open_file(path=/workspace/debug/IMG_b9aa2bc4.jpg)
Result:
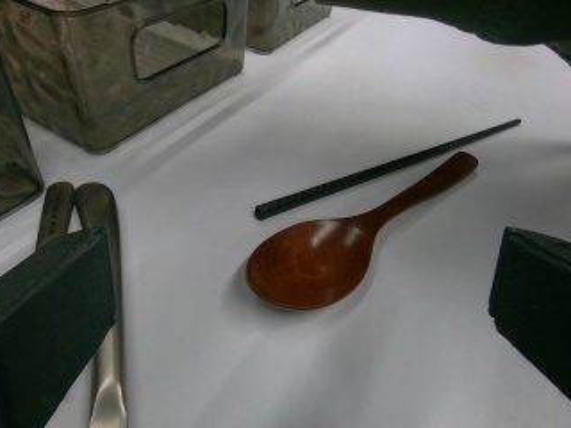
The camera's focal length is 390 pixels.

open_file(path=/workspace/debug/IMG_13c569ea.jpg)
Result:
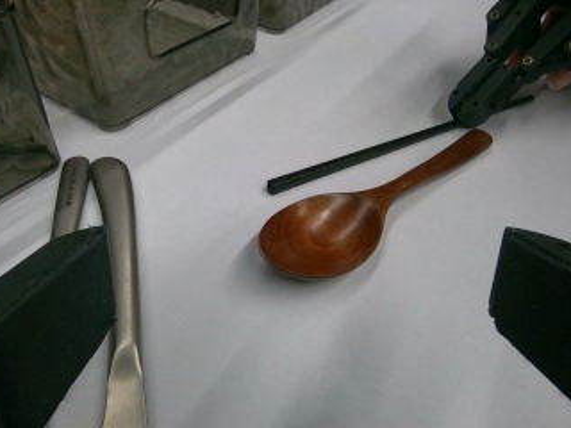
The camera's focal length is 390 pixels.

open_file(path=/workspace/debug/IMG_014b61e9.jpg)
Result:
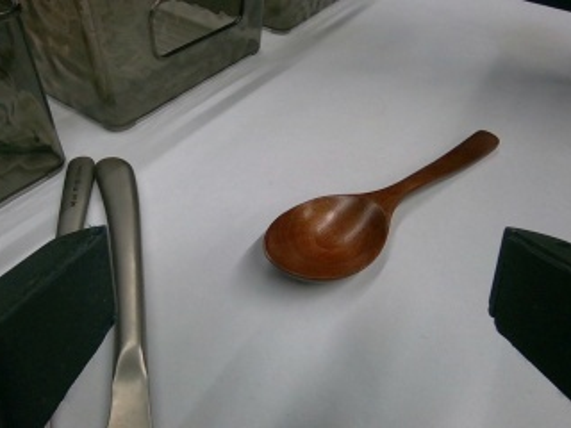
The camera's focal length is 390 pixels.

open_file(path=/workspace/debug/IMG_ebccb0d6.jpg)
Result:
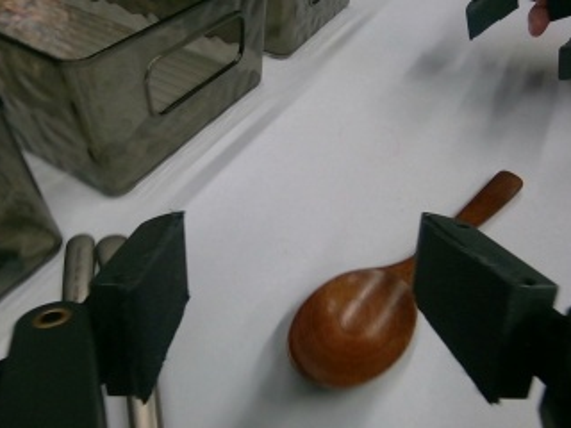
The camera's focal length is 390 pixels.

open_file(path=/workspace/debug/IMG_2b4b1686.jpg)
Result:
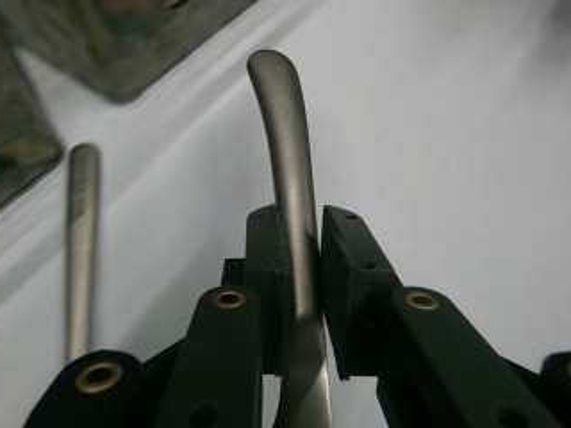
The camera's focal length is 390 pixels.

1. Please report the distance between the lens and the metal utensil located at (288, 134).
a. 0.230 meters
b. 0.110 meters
b. 0.110 meters
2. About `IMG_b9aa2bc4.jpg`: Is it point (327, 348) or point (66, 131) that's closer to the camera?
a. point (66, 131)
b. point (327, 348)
b. point (327, 348)
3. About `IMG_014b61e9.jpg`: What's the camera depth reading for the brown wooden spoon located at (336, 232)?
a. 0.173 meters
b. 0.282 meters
a. 0.173 meters
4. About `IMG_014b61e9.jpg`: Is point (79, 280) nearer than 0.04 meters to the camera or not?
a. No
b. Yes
a. No
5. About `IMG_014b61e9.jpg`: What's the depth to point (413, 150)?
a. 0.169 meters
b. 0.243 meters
b. 0.243 meters
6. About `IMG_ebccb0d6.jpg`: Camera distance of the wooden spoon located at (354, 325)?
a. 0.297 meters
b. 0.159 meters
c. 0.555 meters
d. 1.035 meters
b. 0.159 meters
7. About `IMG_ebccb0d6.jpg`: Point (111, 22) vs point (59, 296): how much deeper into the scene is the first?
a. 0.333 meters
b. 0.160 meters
b. 0.160 meters
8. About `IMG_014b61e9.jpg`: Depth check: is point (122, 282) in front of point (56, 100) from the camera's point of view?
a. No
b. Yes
b. Yes
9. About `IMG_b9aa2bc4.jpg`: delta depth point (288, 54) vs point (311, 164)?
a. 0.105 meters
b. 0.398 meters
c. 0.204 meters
a. 0.105 meters
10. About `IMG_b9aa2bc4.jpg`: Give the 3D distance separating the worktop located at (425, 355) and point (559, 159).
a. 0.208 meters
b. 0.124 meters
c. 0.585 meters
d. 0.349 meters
a. 0.208 meters
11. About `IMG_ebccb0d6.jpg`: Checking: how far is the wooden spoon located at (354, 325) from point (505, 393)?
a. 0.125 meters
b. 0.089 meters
b. 0.089 meters
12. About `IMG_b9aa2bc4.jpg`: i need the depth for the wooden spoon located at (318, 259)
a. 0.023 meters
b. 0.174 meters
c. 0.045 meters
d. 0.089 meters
b. 0.174 meters
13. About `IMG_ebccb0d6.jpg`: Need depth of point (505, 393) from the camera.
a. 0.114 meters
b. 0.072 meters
b. 0.072 meters
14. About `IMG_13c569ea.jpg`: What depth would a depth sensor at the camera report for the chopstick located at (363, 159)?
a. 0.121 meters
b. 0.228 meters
b. 0.228 meters
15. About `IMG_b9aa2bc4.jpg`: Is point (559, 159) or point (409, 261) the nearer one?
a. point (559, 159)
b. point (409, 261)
b. point (409, 261)
